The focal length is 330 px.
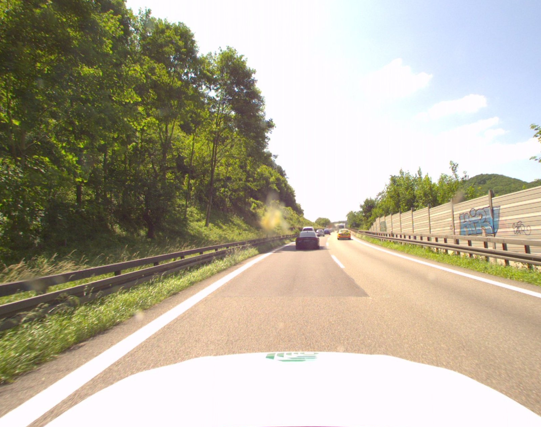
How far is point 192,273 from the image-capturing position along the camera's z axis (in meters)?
10.1

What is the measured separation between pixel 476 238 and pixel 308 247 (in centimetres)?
1481

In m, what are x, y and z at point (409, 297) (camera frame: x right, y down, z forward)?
(3.16, 1.88, 7.13)

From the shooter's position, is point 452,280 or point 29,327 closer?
point 29,327

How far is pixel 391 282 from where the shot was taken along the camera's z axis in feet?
30.5

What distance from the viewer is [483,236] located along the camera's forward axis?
1530cm

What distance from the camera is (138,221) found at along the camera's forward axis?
2816cm

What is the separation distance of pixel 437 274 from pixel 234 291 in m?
7.20

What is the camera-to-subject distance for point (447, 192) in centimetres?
2514

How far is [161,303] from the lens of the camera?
689 centimetres

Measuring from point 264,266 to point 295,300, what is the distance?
276 inches

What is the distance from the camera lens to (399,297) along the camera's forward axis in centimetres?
710

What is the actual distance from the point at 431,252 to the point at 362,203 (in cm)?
5950

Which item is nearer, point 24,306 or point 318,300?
point 24,306

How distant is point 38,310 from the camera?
4.35 metres

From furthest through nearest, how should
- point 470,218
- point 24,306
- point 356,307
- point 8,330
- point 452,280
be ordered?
point 470,218, point 452,280, point 356,307, point 24,306, point 8,330

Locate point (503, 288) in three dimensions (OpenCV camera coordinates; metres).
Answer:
(6.05, 1.92, 8.05)

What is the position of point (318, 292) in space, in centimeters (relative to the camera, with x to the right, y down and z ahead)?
(117, 190, 780)

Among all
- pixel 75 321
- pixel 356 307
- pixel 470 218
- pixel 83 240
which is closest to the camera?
pixel 75 321

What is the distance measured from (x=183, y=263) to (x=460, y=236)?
1236cm

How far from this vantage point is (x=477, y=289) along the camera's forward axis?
317 inches

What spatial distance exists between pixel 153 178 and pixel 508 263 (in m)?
23.9

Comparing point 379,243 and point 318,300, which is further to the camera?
point 379,243
